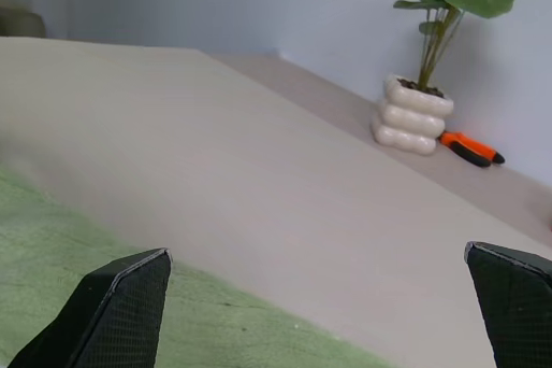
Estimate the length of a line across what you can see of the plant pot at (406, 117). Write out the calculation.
Physical size ~ 9.0 cm
Edges: (379, 105), (441, 133)
Size in pixels = sqrt((441 - 379)**2 + (133 - 105)**2) = 68 px
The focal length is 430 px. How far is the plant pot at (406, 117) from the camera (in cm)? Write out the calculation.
Distance = focal length * physical size / size in pixels = 430 * 9.0 / 68 = 56.9 cm
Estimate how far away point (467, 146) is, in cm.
63.2
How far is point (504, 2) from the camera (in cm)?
44.5
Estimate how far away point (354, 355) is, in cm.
23.9
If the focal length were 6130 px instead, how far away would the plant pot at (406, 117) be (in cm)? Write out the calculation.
Distance = focal length * physical size / size in pixels = 6130 * 9.0 / 68 = 811.3 cm
